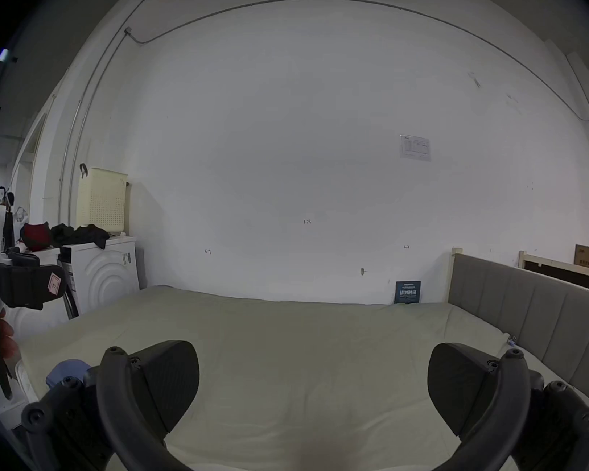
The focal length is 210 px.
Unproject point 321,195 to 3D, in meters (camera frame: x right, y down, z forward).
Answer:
(0.158, -0.235, 1.183)

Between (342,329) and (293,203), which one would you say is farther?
(293,203)

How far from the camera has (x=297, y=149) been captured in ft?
3.898

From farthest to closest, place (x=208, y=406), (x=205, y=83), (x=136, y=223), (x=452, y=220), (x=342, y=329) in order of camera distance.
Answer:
1. (x=136, y=223)
2. (x=205, y=83)
3. (x=452, y=220)
4. (x=342, y=329)
5. (x=208, y=406)

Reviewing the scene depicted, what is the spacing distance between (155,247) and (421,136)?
2.034m

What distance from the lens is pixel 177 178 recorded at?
1.296m

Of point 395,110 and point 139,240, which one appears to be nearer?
point 395,110

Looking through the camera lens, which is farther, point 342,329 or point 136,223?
point 136,223

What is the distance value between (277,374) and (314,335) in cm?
27.6

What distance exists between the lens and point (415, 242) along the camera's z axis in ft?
3.687

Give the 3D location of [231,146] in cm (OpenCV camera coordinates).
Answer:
(-41.7, -58.2, 123.7)

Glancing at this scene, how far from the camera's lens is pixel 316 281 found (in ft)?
3.958

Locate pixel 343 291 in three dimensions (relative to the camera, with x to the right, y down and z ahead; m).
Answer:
(0.293, 0.340, 1.190)

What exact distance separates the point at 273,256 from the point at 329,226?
1.240 feet

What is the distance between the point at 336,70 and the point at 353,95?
0.825ft

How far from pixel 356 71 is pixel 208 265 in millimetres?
1688

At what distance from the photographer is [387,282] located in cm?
115.5

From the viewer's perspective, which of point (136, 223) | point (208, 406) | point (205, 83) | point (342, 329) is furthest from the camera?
point (136, 223)

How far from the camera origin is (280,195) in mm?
1213

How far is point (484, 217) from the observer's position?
1043 mm

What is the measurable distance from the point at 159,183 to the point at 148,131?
0.525 metres

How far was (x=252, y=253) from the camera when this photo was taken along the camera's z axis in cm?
124.7

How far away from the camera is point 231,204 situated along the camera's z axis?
125.3cm
